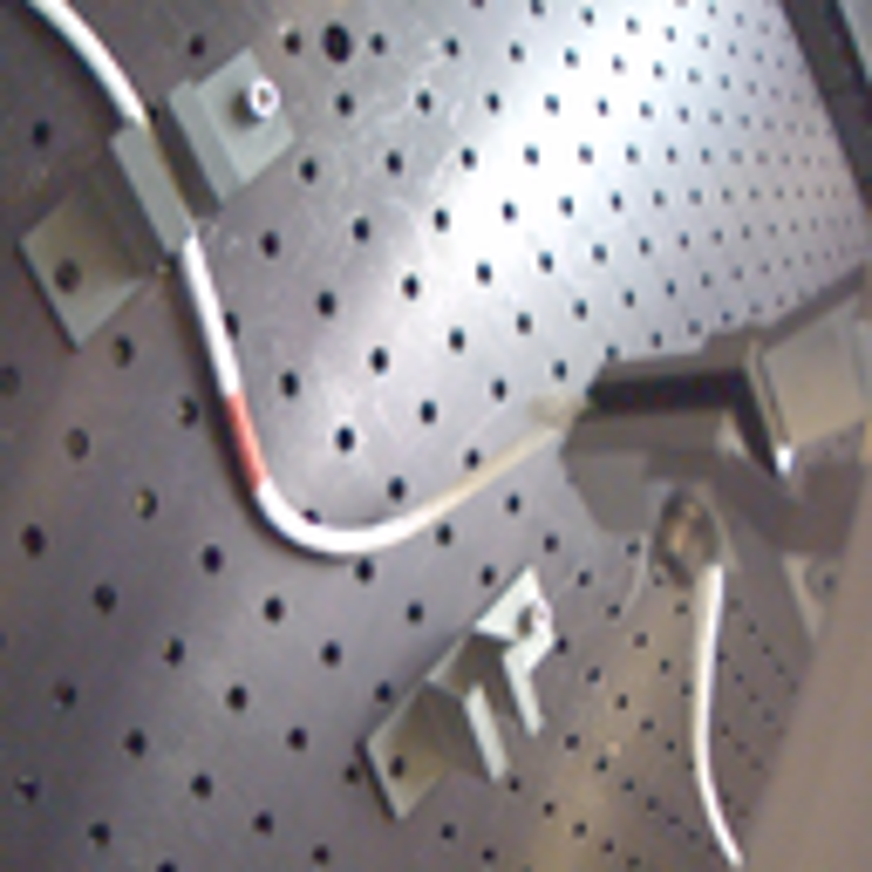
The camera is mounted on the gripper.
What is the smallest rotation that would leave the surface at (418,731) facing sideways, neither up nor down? 88 degrees
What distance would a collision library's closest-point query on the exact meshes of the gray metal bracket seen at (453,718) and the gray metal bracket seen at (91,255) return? 0.134 m
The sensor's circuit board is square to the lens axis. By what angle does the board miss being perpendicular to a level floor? 54 degrees
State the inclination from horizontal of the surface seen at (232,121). 0 degrees
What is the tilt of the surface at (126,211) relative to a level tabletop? 78 degrees
